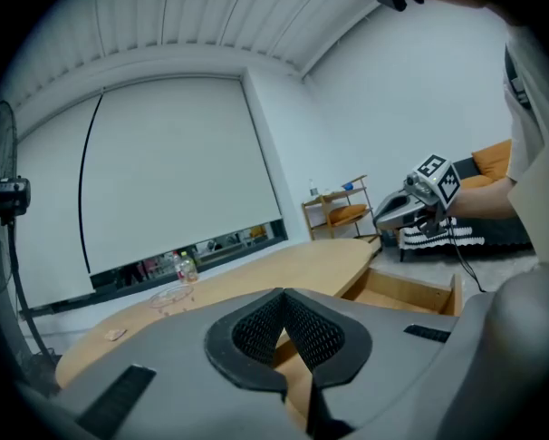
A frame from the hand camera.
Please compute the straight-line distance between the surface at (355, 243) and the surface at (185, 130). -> It's about 151.3cm.
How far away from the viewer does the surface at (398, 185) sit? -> Roughly 114.3cm.
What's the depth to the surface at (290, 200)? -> Maybe 118.4cm.
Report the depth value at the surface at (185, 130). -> Maybe 98.6cm.
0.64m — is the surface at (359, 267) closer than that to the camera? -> Yes.
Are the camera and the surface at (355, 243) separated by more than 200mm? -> Yes.
